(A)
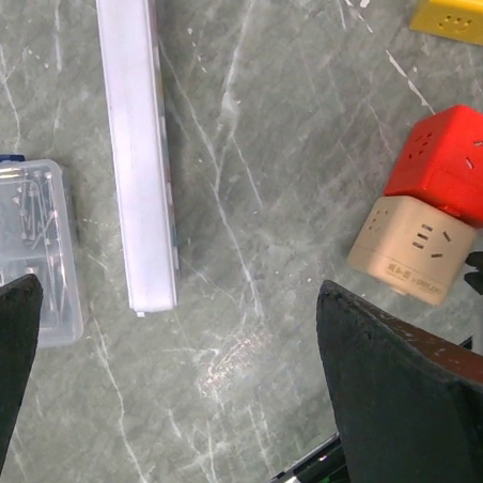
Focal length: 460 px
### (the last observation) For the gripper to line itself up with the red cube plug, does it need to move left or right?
right

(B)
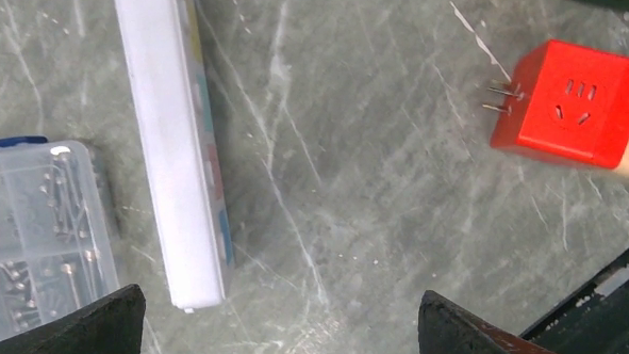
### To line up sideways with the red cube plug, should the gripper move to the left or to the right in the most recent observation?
right

